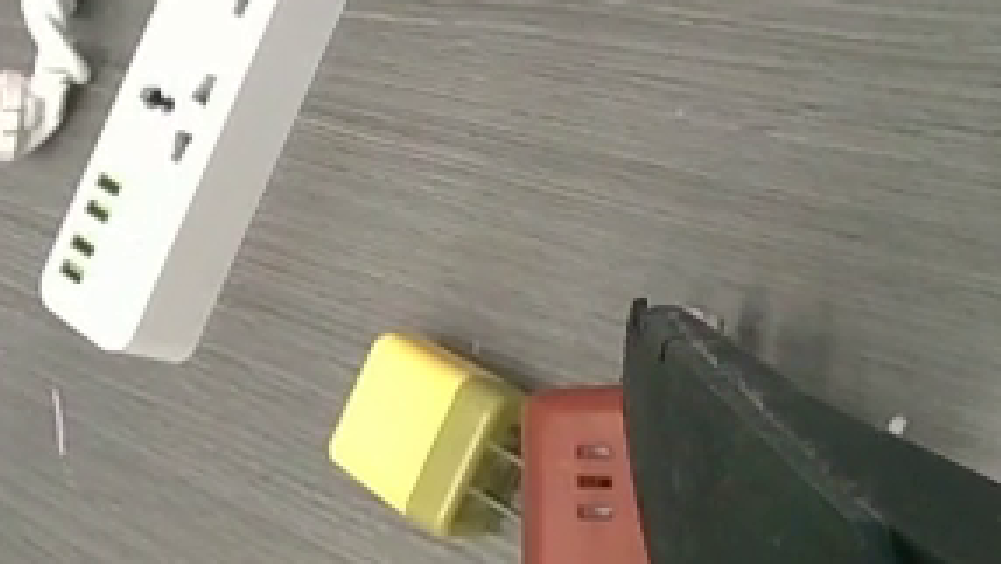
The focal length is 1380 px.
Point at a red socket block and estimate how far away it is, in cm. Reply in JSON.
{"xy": [589, 523], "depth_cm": 29.2}
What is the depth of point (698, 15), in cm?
36.3
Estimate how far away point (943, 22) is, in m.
0.325
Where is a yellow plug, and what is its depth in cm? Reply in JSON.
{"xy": [421, 436], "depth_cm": 35.7}
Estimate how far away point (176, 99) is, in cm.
43.3
